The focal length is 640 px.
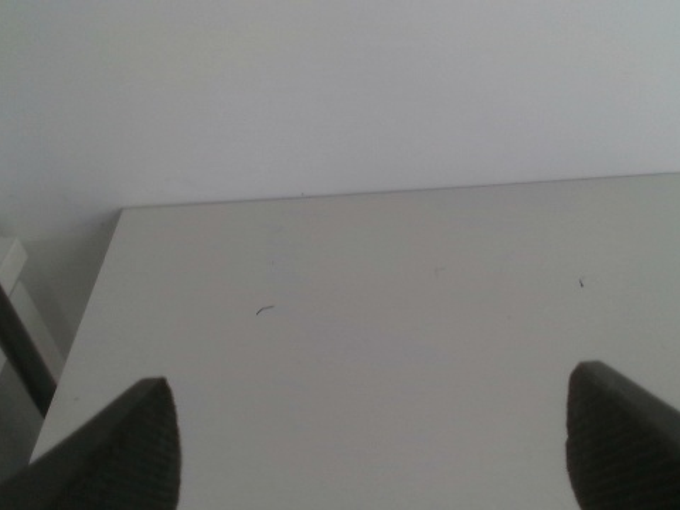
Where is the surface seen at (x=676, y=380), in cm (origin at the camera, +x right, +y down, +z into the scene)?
(23.6, 8.8, 44.7)

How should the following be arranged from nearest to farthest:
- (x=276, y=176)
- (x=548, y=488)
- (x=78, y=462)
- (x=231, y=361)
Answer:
1. (x=78, y=462)
2. (x=548, y=488)
3. (x=231, y=361)
4. (x=276, y=176)

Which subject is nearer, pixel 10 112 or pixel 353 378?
pixel 353 378

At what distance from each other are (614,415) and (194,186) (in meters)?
0.57

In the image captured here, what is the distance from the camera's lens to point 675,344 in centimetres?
47.3

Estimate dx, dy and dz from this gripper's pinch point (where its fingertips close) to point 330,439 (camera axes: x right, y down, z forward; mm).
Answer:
(-13, 91, 305)

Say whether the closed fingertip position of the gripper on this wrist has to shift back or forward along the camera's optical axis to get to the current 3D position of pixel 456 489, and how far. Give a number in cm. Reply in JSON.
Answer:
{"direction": "forward", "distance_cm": 27.6}

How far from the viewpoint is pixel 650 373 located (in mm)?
453

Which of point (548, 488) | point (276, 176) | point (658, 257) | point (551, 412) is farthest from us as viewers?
point (276, 176)

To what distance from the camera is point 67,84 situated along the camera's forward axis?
559mm

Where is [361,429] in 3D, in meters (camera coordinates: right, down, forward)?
(0.015, 0.118, 0.431)

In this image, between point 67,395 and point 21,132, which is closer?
point 67,395

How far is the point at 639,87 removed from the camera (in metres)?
0.56

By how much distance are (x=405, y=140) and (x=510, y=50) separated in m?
0.12

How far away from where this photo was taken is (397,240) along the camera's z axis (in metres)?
0.59

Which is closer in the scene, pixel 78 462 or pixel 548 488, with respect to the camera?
pixel 78 462

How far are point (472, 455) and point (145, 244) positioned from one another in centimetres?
36.0

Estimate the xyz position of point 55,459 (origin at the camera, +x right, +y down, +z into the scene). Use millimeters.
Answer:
(-39, 28, 89)

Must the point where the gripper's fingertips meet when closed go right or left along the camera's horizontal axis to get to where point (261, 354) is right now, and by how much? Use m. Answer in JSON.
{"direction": "left", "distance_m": 0.067}

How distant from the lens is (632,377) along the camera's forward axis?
1.478ft

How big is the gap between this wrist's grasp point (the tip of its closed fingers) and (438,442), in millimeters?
321

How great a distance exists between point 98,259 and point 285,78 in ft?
0.95

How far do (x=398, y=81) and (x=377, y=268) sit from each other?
0.17m

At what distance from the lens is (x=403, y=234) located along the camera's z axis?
1.951 feet

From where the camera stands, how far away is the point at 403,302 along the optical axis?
0.52m

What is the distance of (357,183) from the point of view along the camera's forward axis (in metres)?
0.63

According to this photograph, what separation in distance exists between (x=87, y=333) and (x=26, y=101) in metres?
0.22
